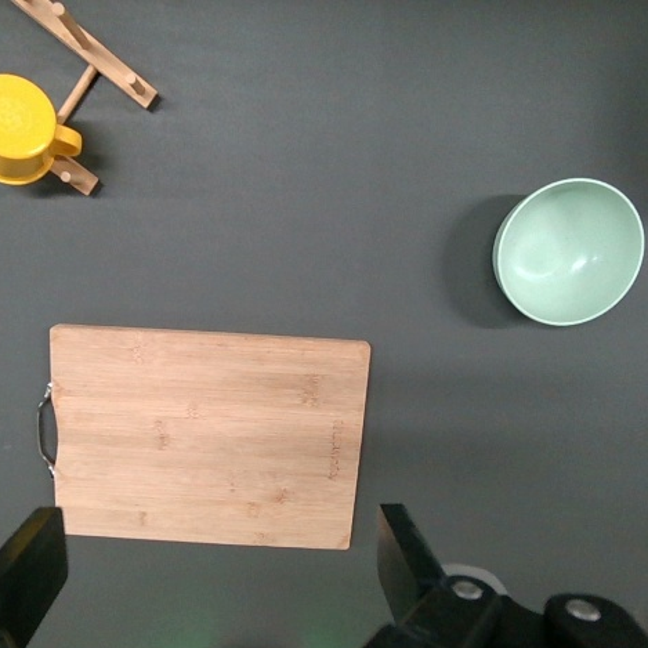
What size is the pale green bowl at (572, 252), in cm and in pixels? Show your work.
True size ≈ 13.3 cm
Opposite edges: (538, 189), (601, 314)
Apparent size = √((601 - 538)² + (314 - 189)²) = 140 px
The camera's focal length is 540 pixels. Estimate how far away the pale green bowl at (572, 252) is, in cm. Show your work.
Distance = focal length · true size / apparent size = 540 · 13.3 / 140 = 51.3 cm
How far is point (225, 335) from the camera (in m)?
0.55
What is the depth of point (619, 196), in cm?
47.9
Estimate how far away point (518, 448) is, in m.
0.59
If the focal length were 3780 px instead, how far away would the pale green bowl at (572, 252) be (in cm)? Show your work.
Distance = focal length · true size / apparent size = 3780 · 13.3 / 140 = 359.1 cm
